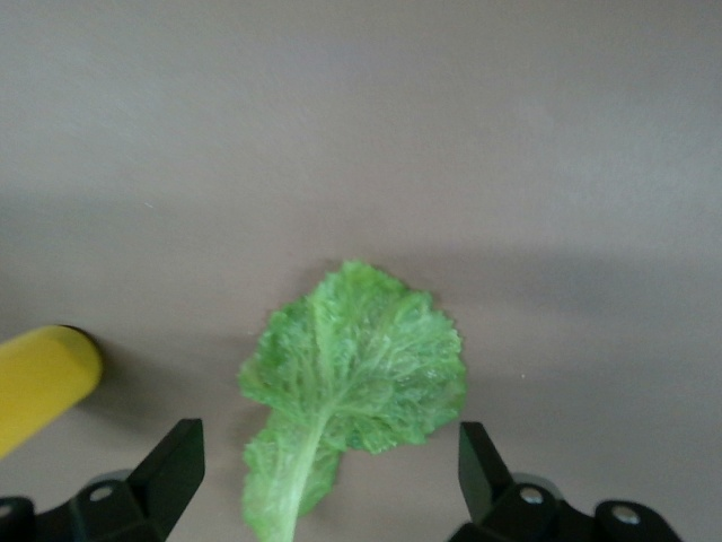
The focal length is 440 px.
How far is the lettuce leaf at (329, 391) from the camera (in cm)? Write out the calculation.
Real size ≈ 13.8 cm
Opposite edges: (244, 455), (437, 311)
Apparent size = √((437 − 244)² + (455 − 311)²) = 241 px
Depth = focal length × real size / apparent size = 440 × 13.8 / 241 = 25.2 cm
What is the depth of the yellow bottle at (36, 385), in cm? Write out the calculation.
Real size ≈ 4.5 cm
Opposite edges: (5, 342), (57, 414)
Apparent size = √((57 − 5)² + (414 − 342)²) = 89 px
Depth = focal length × real size / apparent size = 440 × 4.5 / 89 = 22.2 cm
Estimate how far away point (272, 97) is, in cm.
23.0
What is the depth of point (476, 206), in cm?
24.1
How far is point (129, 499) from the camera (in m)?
0.11
